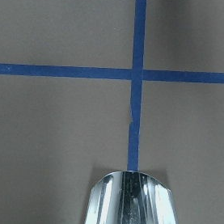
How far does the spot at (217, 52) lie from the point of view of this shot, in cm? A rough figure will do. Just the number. 35
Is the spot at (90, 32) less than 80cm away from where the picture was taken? yes
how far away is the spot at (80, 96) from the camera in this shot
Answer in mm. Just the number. 348
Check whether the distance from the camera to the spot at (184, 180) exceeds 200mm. yes
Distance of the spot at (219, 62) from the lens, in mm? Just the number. 353
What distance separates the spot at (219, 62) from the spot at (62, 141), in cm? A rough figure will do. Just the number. 16
